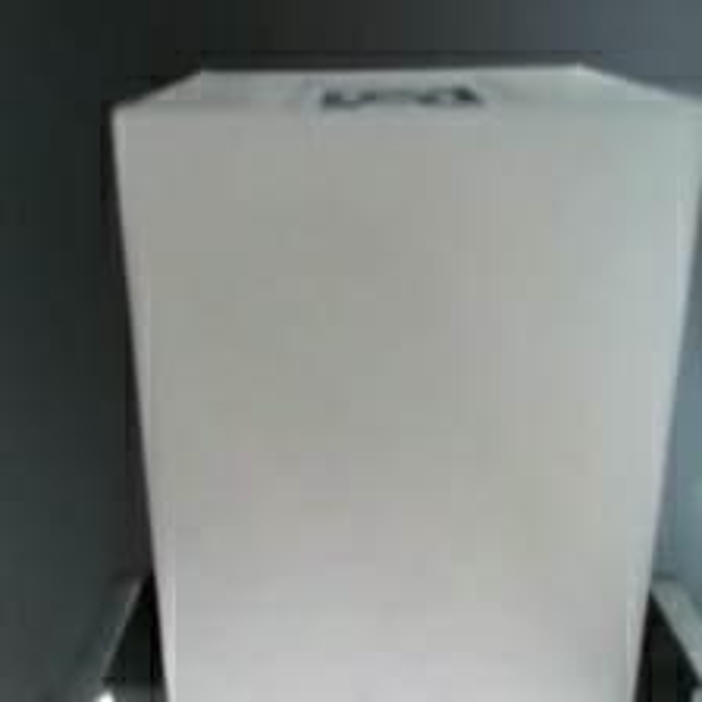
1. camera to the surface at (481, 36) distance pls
15.1 centimeters
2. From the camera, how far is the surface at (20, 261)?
16.1 centimeters
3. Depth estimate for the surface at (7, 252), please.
16.0 centimeters
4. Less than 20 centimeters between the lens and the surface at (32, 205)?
Yes
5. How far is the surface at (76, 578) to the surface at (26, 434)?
3.6 centimeters
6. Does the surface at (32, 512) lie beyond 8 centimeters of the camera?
Yes
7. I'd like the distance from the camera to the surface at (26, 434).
17.4 centimeters
